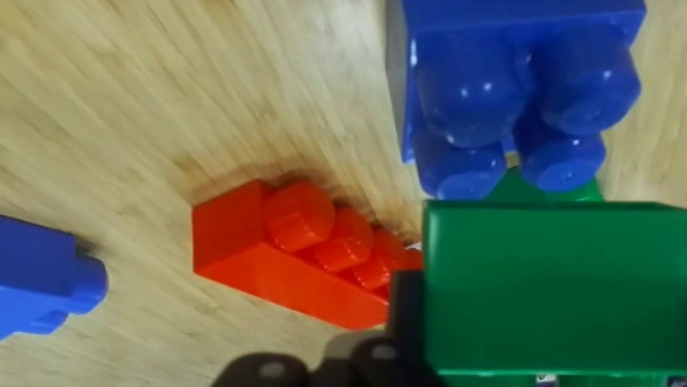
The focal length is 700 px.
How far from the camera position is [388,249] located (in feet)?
1.121

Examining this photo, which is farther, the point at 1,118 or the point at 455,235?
the point at 1,118

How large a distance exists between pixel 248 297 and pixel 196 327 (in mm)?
58

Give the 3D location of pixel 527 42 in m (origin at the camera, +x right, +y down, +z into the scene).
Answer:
(0.048, -0.040, 0.180)

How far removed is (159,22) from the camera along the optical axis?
0.716 feet

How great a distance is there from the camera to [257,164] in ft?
0.956

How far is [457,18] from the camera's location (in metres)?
0.177

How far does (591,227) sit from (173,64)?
0.490ft

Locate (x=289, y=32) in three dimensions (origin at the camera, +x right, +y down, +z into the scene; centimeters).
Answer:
(-1.6, -5.0, 22.5)

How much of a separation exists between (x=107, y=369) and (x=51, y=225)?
0.723 feet

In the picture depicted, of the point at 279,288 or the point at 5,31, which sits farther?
the point at 279,288

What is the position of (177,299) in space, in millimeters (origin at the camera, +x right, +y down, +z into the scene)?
(-93, 61, 410)

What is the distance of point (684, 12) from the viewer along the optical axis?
22.7 centimetres

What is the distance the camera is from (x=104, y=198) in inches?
12.04

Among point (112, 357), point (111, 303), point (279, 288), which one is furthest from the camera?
point (112, 357)

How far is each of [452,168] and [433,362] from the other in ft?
0.226

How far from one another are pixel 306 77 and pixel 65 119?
0.084m

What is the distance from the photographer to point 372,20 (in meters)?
0.223

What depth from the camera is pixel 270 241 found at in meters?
0.291

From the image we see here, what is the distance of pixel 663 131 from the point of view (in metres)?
0.293

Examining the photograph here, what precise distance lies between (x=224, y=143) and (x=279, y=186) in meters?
0.040

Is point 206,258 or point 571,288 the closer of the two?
point 571,288

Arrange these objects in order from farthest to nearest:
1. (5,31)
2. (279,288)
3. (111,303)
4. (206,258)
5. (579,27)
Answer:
(111,303), (279,288), (206,258), (5,31), (579,27)
